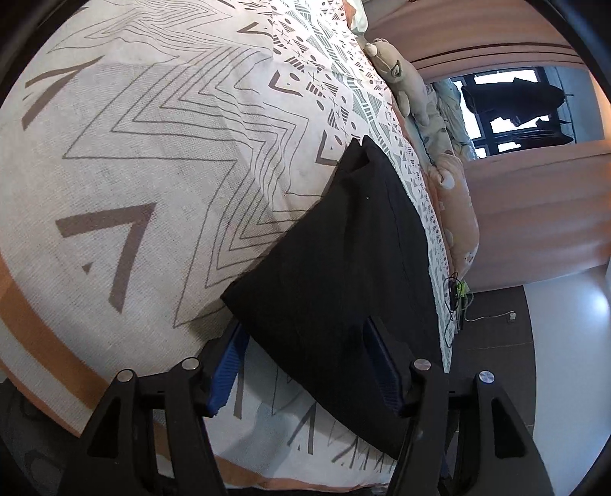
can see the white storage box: No.
point (238, 104)–the patterned bedspread near (152, 152) distance: 0.071 m.
